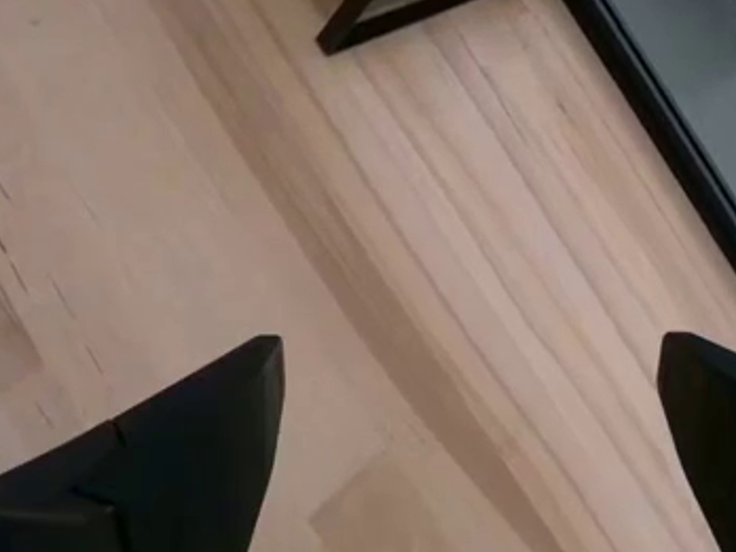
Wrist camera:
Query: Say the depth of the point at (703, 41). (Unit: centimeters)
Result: 217.3 cm
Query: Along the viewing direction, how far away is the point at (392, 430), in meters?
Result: 0.305 m
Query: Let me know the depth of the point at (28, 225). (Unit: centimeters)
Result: 25.9 cm
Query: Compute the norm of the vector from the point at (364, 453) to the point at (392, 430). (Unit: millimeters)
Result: 17 mm
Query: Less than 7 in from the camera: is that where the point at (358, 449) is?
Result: No
